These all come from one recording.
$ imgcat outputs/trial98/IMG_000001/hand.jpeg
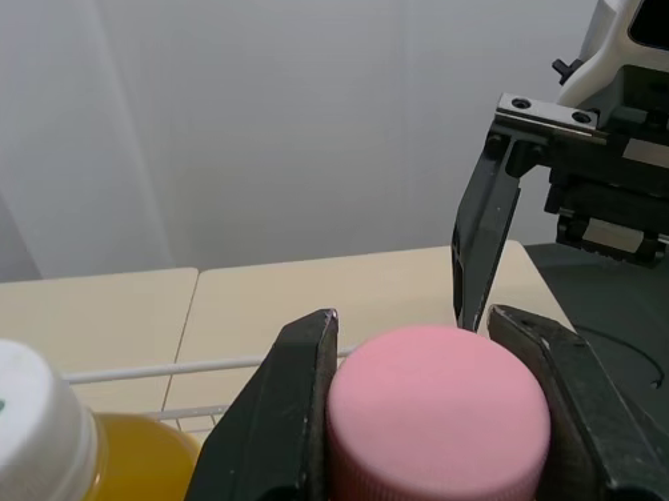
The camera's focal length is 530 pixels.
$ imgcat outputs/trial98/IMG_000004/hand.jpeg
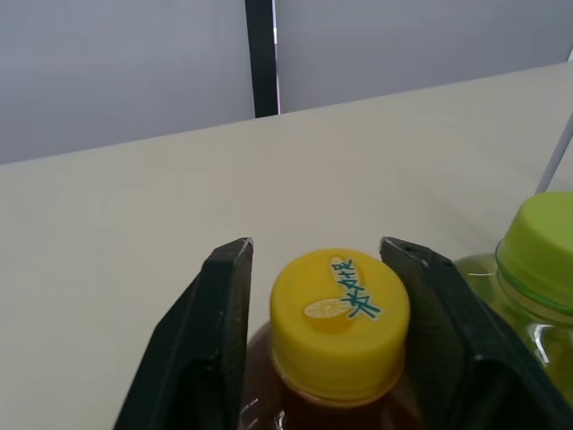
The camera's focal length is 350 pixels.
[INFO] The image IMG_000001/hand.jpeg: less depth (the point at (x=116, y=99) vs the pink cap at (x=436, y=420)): The pink cap at (x=436, y=420).
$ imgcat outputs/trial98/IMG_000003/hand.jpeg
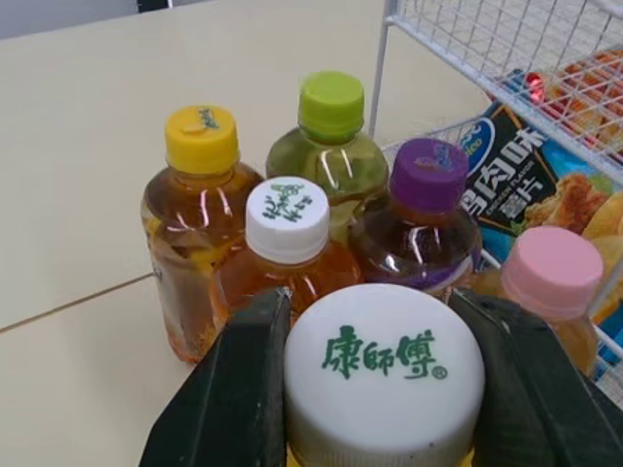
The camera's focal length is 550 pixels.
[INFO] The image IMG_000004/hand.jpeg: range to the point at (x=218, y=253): 0.083 m.
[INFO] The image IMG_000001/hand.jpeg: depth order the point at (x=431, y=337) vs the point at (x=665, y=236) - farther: The point at (x=665, y=236).
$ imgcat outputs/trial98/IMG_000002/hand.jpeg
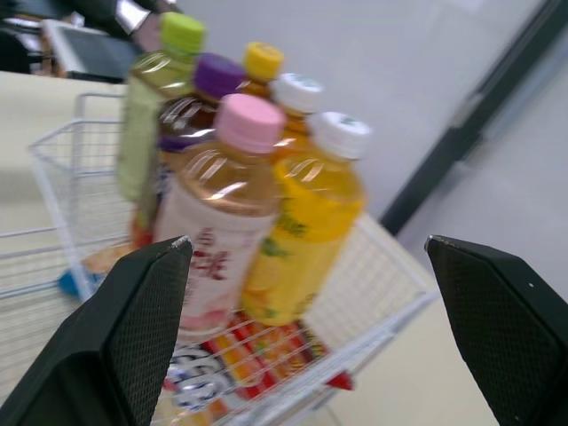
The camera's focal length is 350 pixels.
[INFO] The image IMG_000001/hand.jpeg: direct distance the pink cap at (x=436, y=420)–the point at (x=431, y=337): 0.017 m.
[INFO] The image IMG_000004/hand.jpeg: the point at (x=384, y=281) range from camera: 0.078 m.
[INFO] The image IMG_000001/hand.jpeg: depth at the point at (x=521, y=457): 0.063 m.
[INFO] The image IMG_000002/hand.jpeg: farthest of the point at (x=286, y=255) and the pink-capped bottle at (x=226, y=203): The point at (x=286, y=255).
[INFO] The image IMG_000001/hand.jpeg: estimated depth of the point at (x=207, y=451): 0.062 m.
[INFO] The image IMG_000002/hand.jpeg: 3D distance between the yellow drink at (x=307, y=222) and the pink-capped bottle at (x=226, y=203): 0.076 m.
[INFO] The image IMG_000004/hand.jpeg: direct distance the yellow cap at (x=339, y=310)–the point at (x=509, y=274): 0.045 m.
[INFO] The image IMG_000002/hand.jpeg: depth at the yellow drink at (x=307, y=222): 0.228 m.
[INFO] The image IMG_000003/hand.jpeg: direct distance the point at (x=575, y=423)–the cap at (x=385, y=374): 0.026 m.
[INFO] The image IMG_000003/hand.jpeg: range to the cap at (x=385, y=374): 0.078 m.
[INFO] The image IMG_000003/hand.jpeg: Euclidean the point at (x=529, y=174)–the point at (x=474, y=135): 0.051 m.
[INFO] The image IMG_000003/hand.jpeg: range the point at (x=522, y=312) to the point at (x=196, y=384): 0.048 m.
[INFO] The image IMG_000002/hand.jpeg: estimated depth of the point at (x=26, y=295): 0.353 m.
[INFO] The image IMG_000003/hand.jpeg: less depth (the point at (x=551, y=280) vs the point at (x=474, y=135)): The point at (x=551, y=280).
